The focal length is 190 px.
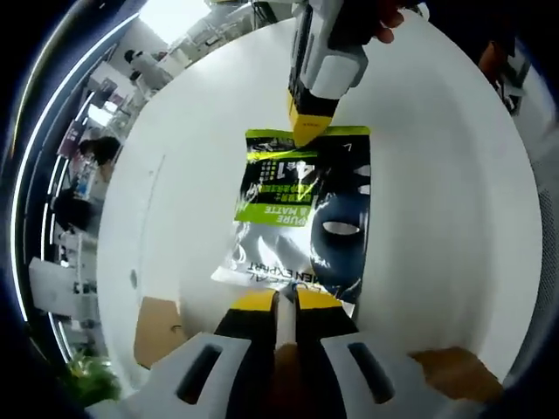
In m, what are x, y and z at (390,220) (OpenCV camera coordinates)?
(0.077, 0.009, 0.120)

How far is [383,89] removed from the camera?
0.486 ft

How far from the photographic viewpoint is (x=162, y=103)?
44.3 cm

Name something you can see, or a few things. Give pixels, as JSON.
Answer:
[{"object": "white table", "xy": [445, 191]}]

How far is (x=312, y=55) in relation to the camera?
71 millimetres

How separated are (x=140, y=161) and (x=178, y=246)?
336 mm

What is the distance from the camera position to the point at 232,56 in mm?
323

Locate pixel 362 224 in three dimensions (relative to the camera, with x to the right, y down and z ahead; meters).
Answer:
(0.055, 0.012, 0.127)

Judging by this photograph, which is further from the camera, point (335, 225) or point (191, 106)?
point (191, 106)

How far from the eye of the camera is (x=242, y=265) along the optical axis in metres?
0.157

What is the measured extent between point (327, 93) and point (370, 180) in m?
0.075

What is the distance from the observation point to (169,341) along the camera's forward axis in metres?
0.078

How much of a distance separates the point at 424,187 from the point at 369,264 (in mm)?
74

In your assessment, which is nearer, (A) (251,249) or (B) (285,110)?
(A) (251,249)

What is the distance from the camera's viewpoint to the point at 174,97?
0.394 m

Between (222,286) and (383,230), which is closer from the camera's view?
(383,230)

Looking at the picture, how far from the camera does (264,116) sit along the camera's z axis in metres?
0.200

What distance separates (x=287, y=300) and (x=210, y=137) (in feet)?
0.742
